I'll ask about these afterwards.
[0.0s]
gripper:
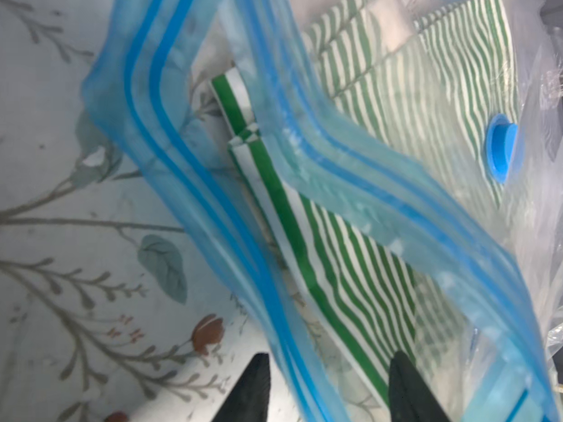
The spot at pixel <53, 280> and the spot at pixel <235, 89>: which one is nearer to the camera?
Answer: The spot at pixel <53, 280>.
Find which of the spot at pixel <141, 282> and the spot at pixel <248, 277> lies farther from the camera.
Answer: The spot at pixel <248, 277>.
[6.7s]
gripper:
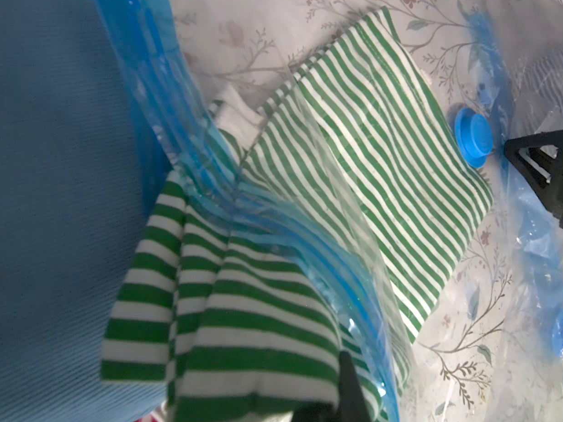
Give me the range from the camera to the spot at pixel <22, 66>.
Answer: 4.7 inches.
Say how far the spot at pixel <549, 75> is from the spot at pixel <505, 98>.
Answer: 4.3 inches.
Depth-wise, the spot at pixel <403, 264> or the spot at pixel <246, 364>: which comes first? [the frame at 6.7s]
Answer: The spot at pixel <246, 364>.
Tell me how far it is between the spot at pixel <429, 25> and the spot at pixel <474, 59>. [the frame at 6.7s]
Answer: 2.6 inches.
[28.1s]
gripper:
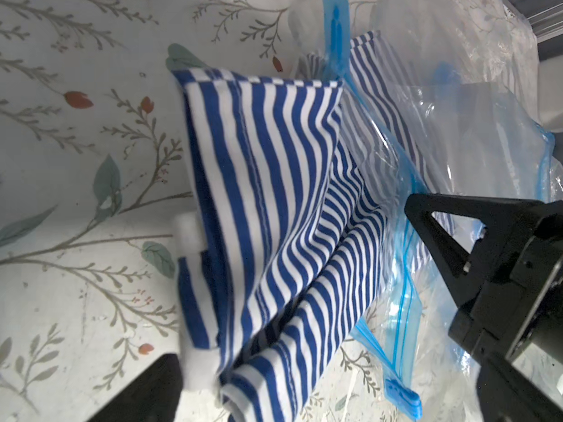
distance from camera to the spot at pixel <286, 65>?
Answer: 8.3 inches.
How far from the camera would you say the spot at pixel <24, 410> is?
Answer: 5.6 inches.
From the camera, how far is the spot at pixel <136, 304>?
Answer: 6.4 inches.
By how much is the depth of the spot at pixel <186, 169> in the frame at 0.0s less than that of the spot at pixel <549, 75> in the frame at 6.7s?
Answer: 8.8 inches.
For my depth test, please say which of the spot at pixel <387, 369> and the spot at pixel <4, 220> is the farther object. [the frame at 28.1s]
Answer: The spot at pixel <387, 369>.
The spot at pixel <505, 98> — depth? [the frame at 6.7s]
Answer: 11.4 inches.
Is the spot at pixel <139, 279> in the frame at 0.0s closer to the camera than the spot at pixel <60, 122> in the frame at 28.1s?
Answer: Yes.
